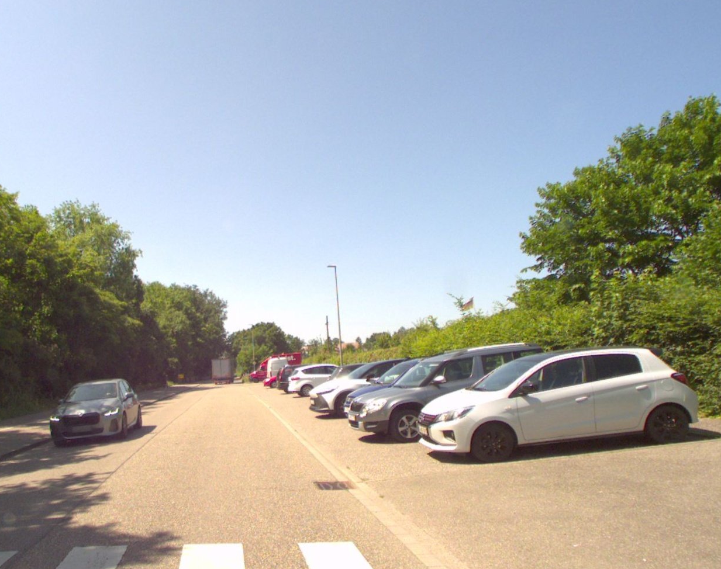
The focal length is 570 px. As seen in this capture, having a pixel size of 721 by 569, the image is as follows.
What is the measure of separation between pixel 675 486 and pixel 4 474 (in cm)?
948

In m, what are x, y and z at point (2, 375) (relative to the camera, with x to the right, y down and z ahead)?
(-17.16, 4.11, 23.98)

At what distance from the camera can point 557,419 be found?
890 cm

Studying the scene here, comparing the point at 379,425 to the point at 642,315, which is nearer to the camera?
the point at 379,425

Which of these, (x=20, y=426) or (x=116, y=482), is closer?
(x=116, y=482)

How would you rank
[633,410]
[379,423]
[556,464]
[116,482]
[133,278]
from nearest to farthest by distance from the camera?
1. [116,482]
2. [556,464]
3. [633,410]
4. [379,423]
5. [133,278]

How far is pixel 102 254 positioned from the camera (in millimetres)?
54277

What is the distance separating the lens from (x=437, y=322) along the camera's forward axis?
28.1 metres

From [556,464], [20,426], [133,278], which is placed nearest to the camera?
[556,464]

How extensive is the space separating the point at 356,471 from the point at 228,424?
27.3 feet

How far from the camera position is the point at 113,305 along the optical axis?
41704 millimetres

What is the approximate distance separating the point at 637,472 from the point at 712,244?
12.3m

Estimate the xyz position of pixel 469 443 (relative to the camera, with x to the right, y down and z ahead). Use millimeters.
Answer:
(1536, 2360, 8840)

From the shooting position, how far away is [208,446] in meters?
11.1

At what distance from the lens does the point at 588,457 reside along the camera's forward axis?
8.21 metres

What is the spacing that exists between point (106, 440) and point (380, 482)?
26.9 ft

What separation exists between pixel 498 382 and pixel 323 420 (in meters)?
8.04

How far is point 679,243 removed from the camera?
22181 millimetres

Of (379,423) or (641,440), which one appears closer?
(641,440)

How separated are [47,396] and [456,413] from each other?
101ft

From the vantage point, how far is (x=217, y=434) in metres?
13.1

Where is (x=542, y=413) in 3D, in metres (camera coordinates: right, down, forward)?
(2.52, 1.88, 8.89)

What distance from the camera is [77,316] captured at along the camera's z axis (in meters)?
32.7
